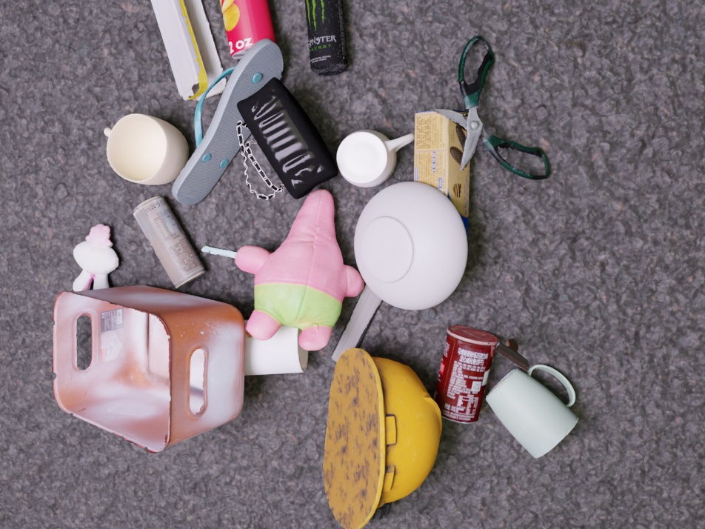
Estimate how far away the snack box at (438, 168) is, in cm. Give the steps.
Endpoints: (416, 113), (468, 226)
Real size: about 17.0 cm
Size in the image = sqrt((468 - 416)^2 + (226 - 113)^2) = 124 px
Focal length: about 680 px
Depth = focal length * real size / size in the image = 680 * 17.0 / 124 = 93.2 cm
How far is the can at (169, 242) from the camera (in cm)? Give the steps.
Endpoints: (145, 200), (192, 280)
Real size: about 14.1 cm
Size in the image = sqrt((192 - 145)^2 + (280 - 200)^2) = 93 px
Depth = focal length * real size / size in the image = 680 * 14.1 / 93 = 103.1 cm
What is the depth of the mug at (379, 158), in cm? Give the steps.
Endpoints: (341, 141), (413, 141)
Real size: about 9.9 cm
Size in the image = 413 - 341 = 72 px
Depth = focal length * real size / size in the image = 680 * 9.9 / 72 = 93.5 cm
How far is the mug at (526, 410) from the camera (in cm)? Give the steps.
Endpoints: (507, 373), (566, 436)
Real size: about 12.0 cm
Size in the image = sqrt((566 - 507)^2 + (436 - 373)^2) = 86 px
Depth = focal length * real size / size in the image = 680 * 12.0 / 86 = 94.9 cm
